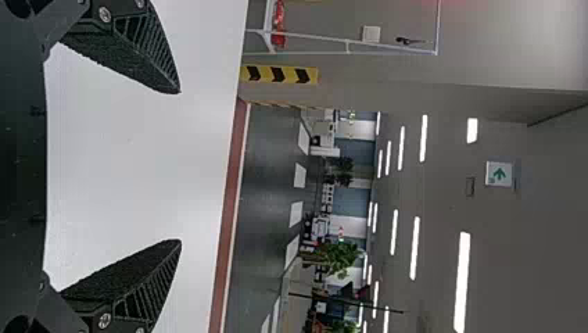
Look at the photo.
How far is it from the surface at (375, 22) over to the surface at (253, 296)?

I'd say 367.0 cm.

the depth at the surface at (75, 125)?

Roughly 27.9 cm.

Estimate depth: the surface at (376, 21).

Depth: 219.5 cm.

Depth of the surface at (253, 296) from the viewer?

Roughly 416.3 cm from the viewpoint.

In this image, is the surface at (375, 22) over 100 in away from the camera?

no

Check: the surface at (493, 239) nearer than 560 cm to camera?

yes

